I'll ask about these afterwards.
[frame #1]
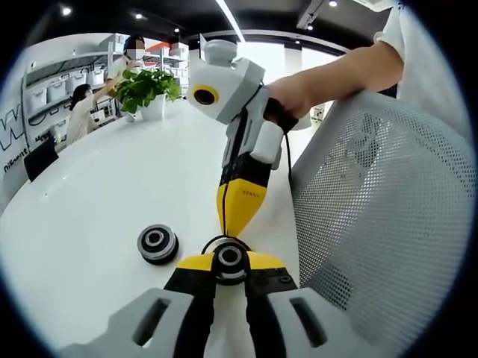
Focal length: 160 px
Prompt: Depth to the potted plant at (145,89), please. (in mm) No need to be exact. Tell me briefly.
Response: Approximately 561 mm.

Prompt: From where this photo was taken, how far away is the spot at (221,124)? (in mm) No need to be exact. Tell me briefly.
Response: Its depth is about 521 mm.

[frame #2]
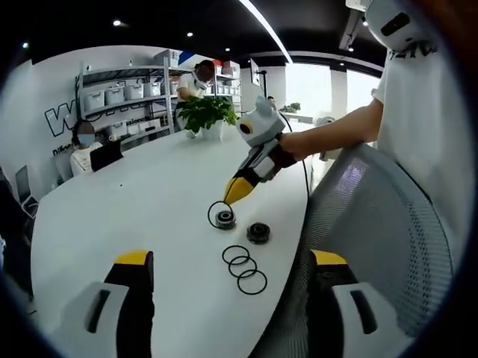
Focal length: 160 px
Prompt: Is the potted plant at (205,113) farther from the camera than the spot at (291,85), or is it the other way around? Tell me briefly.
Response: My answer is the spot at (291,85).

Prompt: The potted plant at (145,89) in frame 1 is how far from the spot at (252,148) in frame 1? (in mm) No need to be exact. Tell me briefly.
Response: About 739 mm, straight-line.

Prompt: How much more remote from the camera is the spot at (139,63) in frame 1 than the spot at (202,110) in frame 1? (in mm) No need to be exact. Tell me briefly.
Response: 831 mm farther.

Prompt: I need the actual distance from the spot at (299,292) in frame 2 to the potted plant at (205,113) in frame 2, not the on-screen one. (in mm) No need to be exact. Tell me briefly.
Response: Roughly 914 mm.

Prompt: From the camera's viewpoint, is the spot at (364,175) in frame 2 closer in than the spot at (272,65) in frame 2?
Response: yes

